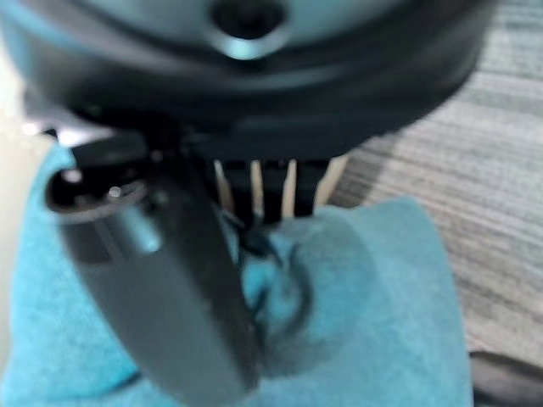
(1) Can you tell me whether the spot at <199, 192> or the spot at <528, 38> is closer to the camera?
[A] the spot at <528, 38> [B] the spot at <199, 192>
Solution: [B]
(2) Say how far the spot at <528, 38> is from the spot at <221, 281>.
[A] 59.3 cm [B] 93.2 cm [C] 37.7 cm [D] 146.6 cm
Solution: [A]
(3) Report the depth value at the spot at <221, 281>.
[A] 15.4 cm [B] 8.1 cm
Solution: [B]
